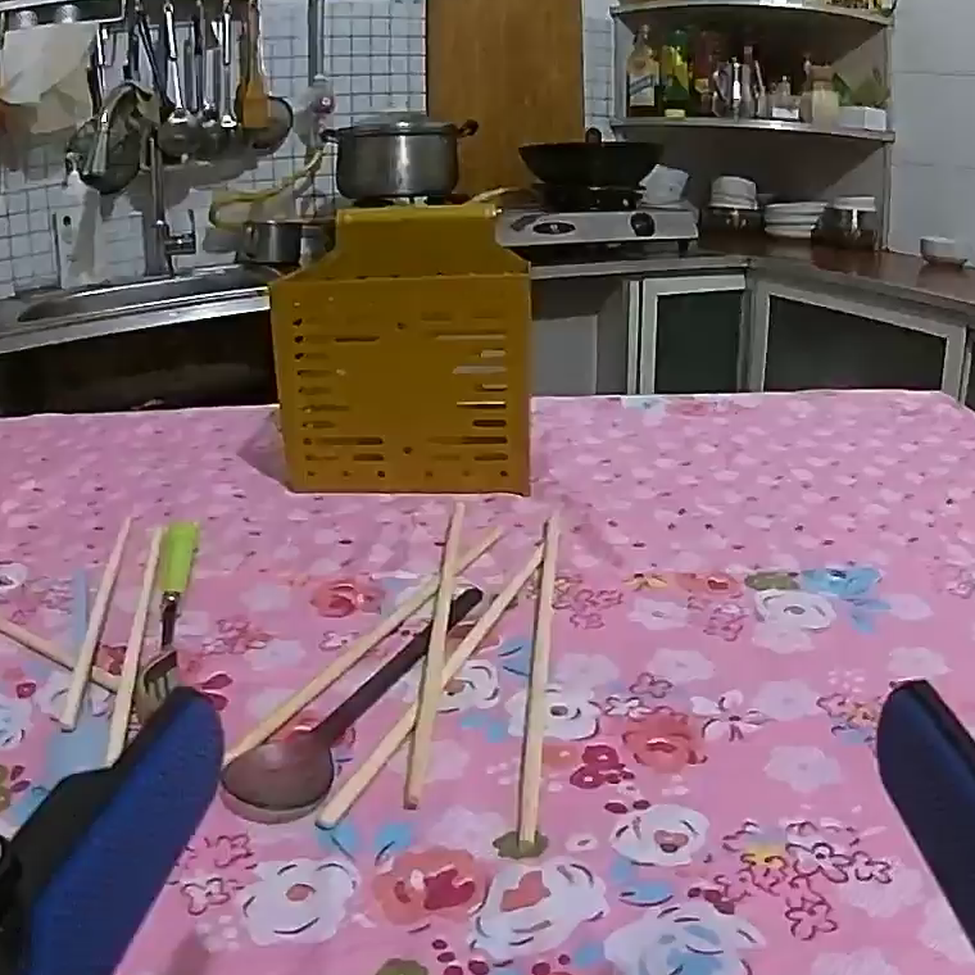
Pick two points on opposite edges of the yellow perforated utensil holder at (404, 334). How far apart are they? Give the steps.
Real span ≈ 14.9 cm
Opposite edges: (275, 347), (529, 347)
Span in the image = 529 - 275 = 254 px
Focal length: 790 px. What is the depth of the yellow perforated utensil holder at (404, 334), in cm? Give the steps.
Depth = focal length × real span / span in the image = 790 × 14.9 / 254 = 46.3 cm
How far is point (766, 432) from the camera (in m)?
0.565
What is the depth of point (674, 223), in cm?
156.0
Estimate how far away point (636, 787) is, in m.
0.241
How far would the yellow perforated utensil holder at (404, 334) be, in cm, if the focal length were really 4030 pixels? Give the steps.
Depth = focal length × real span / span in the image = 4030 × 14.9 / 254 = 236.4 cm
